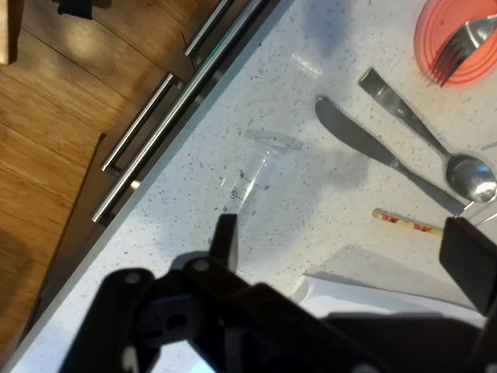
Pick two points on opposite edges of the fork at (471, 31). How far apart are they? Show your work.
Physical size ~ 2.3 cm
Edges: (464, 24), (483, 43)
Size in pixels = sqrt((483 - 464)**2 + (43 - 24)**2) = 27 px
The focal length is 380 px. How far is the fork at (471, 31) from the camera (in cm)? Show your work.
Depth = focal length * physical size / size in pixels = 380 * 2.3 / 27 = 32.4 cm
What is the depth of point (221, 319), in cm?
9.8
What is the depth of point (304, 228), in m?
0.383
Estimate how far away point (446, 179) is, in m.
0.392
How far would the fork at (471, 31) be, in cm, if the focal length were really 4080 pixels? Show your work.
Depth = focal length * physical size / size in pixels = 4080 * 2.3 / 27 = 347.6 cm
